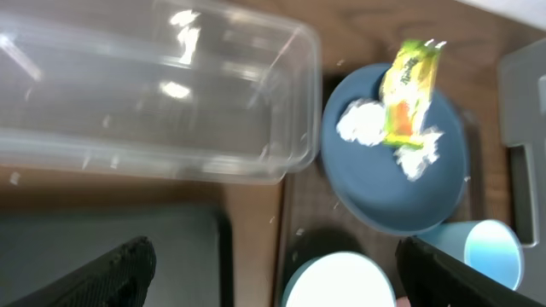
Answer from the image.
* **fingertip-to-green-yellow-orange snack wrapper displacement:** Right by 0.164 m, up by 0.010 m, forward by 0.269 m
